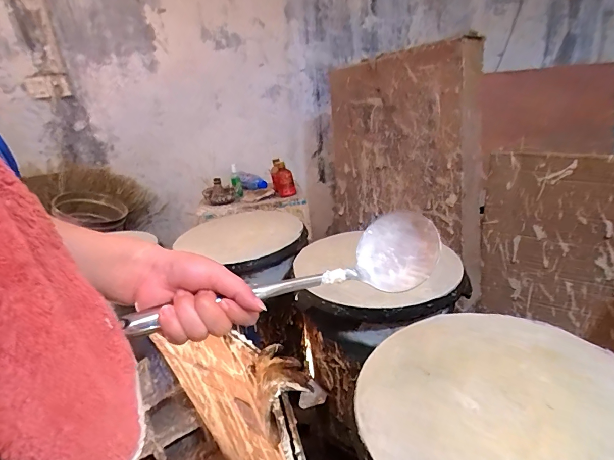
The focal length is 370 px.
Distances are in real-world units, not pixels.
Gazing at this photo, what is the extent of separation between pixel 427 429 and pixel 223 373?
640 millimetres

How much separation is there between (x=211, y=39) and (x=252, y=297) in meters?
1.894

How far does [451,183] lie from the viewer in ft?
4.185

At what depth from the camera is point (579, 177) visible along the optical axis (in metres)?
1.242

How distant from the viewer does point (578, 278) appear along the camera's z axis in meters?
1.349

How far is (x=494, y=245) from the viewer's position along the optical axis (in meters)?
1.484

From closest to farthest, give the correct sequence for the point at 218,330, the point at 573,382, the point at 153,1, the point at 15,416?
the point at 15,416 < the point at 218,330 < the point at 573,382 < the point at 153,1

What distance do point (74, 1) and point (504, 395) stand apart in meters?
2.290

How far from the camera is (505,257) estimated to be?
148.4 cm

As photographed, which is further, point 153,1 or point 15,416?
point 153,1

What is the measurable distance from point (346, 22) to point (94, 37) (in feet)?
4.184

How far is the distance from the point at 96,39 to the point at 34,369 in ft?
6.989

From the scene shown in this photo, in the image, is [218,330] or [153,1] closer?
[218,330]

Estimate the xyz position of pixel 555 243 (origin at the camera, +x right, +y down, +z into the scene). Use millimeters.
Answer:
(923, 49, 1364)

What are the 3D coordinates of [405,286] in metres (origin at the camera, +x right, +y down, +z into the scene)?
(0.107, 0.062, 0.402)

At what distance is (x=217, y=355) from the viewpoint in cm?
92.0

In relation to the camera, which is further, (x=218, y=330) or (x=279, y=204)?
(x=279, y=204)

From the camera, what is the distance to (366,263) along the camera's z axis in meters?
0.437

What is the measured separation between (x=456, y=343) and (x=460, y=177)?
761 mm

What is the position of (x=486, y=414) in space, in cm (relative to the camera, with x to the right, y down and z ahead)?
(22.3, 23.0, 45.5)

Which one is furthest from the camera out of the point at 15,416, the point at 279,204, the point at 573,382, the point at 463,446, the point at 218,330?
the point at 279,204

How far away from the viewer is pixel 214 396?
3.571 ft

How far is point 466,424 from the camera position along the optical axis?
0.450 meters
